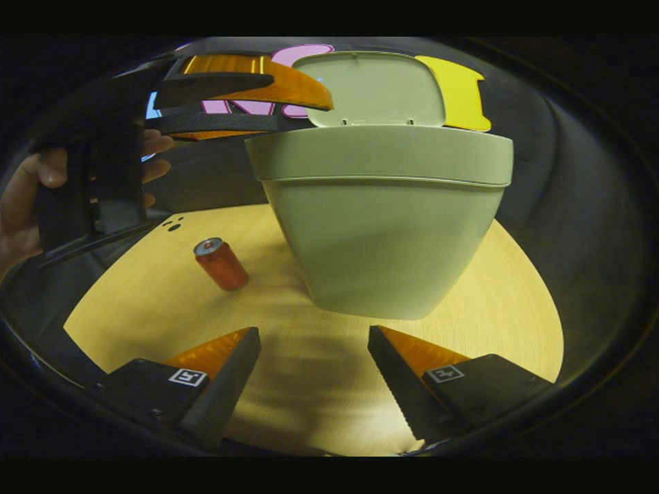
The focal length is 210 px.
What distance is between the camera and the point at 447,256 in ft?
0.573

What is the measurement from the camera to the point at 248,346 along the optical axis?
11.0cm

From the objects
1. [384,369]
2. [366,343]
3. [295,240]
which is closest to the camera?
[384,369]

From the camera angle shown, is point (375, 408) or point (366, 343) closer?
point (375, 408)

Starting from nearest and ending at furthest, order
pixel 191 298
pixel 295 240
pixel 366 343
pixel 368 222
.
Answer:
pixel 368 222, pixel 295 240, pixel 366 343, pixel 191 298

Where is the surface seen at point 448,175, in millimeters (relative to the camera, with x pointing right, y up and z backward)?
(87, 60, -120)

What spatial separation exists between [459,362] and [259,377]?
0.245 meters

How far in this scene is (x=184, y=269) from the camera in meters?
0.404

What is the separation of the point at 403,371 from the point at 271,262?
0.363 m

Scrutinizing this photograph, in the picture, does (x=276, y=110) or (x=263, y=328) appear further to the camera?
(x=276, y=110)

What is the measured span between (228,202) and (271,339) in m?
0.575

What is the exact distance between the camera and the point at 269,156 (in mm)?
145

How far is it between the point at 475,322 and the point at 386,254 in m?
0.227

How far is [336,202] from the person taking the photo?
0.540 feet

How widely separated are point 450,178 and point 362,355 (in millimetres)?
249

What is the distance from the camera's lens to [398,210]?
6.15 inches

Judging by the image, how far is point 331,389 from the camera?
194 mm

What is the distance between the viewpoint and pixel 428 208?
14.7 cm

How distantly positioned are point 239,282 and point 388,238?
11.11 inches

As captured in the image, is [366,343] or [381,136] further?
[366,343]

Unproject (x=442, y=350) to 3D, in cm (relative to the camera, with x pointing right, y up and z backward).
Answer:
(6.9, -6.7, -9.2)

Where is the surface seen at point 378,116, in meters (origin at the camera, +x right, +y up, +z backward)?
(0.082, 0.233, -0.247)

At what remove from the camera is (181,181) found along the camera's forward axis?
1.788 feet
